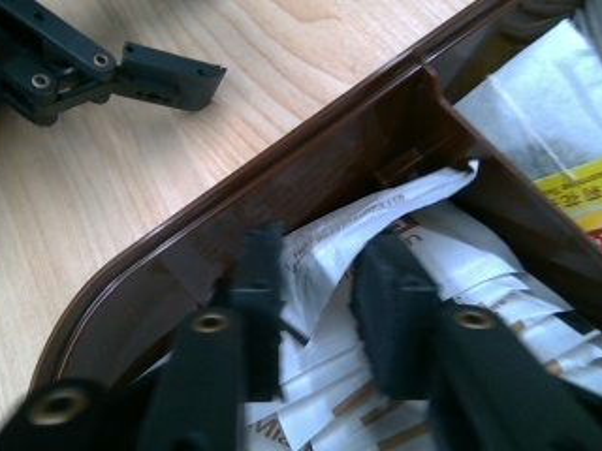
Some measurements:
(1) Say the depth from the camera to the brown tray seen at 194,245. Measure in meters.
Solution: Close to 0.101 meters.
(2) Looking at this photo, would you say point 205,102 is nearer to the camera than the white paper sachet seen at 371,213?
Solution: no
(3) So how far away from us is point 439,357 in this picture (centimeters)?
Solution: Roughly 6.6 centimeters.
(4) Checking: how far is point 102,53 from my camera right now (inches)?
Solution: It's 5.5 inches away.
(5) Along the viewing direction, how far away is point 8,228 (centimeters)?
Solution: It's about 18.3 centimeters away.
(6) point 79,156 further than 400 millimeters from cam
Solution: no
